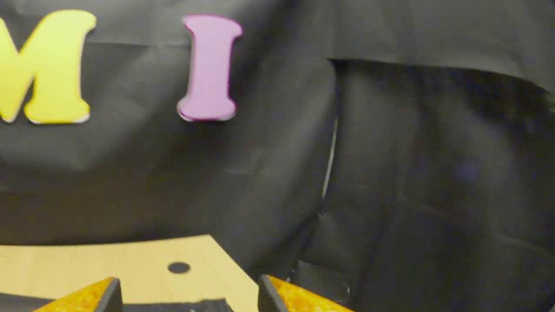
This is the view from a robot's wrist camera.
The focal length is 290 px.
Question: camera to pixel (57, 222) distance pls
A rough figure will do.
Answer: 49 cm

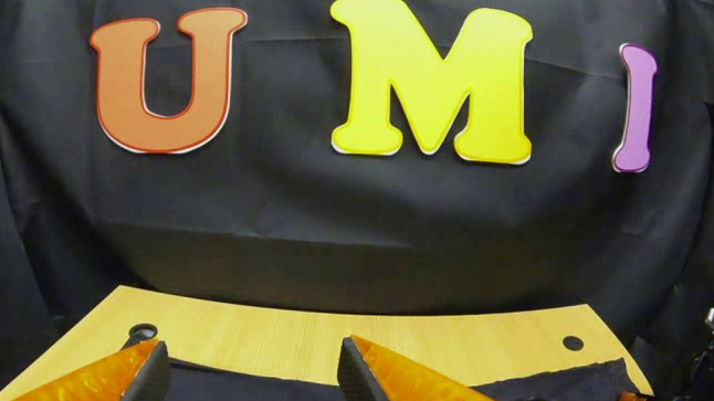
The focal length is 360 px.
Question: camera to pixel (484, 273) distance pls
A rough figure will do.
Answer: 63 cm

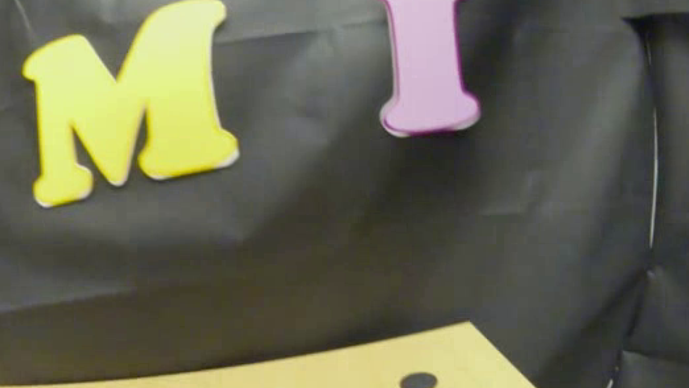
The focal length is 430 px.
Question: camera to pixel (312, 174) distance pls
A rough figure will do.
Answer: 61 cm

